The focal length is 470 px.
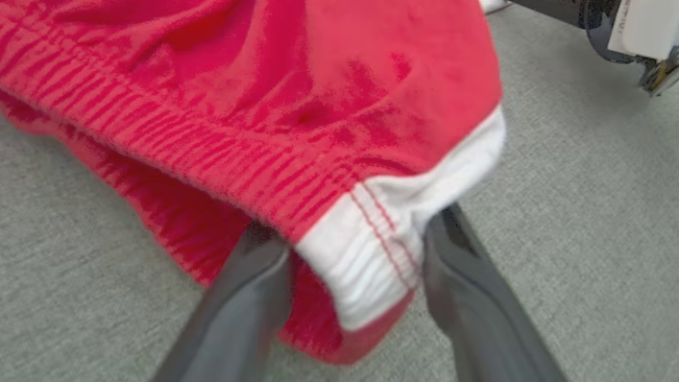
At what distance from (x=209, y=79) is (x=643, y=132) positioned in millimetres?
210

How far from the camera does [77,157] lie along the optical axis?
0.13 metres

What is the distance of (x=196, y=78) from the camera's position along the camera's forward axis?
126 millimetres

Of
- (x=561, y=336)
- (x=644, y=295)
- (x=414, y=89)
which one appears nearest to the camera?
(x=414, y=89)

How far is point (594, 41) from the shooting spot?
0.22 metres

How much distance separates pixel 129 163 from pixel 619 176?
0.19 meters

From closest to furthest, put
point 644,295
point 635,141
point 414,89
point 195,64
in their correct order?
point 414,89 < point 195,64 < point 644,295 < point 635,141

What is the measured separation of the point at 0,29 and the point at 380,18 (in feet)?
0.30

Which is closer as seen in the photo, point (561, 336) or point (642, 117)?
point (561, 336)

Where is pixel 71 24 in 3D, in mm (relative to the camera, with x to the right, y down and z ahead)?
(-70, -44, 120)

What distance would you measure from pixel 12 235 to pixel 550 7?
237 mm

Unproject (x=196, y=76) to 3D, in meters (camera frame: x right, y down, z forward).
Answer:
(-0.039, -0.031, 0.126)

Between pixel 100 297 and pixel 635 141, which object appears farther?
pixel 635 141

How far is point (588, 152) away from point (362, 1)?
0.14 metres

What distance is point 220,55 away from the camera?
12.9 cm

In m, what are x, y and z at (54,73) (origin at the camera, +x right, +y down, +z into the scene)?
(-0.068, -0.028, 0.110)

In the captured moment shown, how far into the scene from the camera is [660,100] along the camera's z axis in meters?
0.25

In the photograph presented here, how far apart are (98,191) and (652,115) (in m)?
0.26

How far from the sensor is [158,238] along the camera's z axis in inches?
4.63

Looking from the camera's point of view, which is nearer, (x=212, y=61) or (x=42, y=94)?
(x=42, y=94)

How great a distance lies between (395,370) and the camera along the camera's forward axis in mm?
125

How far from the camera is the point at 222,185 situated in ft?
0.31

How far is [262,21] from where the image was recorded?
0.13 meters
